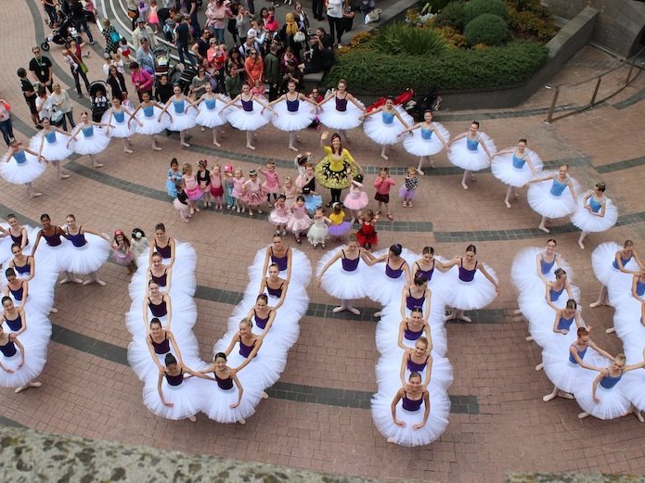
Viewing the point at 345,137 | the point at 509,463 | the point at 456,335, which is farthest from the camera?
the point at 345,137

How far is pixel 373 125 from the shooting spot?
17.0 meters

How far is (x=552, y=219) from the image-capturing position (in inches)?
610

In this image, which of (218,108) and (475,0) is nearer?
(218,108)

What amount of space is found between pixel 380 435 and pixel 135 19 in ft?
56.8

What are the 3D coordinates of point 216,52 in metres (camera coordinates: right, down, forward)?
(-3.08, -5.52, 18.67)

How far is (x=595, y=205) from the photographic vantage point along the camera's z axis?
46.3 ft

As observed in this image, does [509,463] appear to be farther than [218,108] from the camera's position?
No

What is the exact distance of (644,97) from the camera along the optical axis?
20.7 meters

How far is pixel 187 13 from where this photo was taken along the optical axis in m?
23.1

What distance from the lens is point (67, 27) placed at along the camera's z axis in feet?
75.2

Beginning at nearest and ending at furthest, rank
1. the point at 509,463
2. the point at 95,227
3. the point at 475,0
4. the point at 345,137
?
the point at 509,463 < the point at 95,227 < the point at 345,137 < the point at 475,0

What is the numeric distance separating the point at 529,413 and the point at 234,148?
420 inches

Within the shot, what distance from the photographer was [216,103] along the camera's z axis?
17.4 metres

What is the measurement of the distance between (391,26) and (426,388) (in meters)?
14.7

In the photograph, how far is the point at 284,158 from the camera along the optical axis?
17.7 meters

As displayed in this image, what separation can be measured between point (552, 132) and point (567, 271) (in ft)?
24.3

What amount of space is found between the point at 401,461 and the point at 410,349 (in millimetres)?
1859

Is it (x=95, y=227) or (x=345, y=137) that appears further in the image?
(x=345, y=137)

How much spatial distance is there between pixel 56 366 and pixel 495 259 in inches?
373

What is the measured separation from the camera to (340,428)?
437 inches

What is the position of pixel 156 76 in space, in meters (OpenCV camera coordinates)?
(-4.87, -4.84, 18.76)

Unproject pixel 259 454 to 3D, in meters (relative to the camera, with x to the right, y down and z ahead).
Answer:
(-1.05, 3.55, 10.67)
